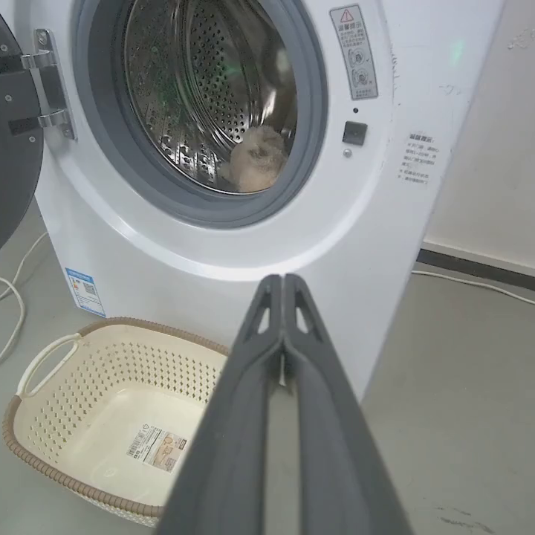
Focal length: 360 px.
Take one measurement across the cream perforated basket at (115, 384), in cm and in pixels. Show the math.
True size ≈ 25.1 cm
Edge pixels: (72, 490), (142, 321)
Size in the image = √((142 − 72)² + (490 − 321)²) = 183 px
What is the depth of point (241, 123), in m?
0.814
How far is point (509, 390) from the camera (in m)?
0.696
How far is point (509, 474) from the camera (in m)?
0.572
